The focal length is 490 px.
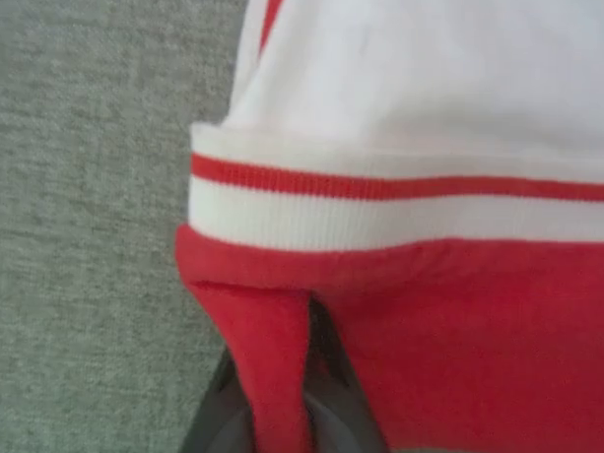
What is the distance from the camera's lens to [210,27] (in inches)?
3.96

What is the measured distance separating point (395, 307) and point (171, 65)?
0.07 metres

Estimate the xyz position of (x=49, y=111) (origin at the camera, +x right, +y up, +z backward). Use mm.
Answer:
(-49, 22, -96)

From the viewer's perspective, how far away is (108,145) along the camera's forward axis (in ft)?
0.32

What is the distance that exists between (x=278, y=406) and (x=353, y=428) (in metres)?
0.01

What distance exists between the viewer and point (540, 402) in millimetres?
97

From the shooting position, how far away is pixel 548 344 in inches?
3.76

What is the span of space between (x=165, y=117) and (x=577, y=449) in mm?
109

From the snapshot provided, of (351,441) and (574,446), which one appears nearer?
(351,441)

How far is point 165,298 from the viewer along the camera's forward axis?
0.309 feet

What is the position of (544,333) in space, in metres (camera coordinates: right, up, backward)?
(0.048, -0.021, -0.095)

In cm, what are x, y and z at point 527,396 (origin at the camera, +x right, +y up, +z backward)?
(4.5, -3.4, -9.6)

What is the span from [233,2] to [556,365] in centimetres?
9.9

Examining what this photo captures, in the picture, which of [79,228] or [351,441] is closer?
[351,441]

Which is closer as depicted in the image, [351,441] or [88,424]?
[351,441]

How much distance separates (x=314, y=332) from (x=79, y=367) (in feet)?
0.15

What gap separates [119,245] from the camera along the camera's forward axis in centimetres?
9.4

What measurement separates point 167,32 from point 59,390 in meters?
0.07

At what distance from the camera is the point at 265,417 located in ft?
0.23

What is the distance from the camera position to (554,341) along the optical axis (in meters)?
0.10

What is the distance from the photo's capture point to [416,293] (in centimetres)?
9.3
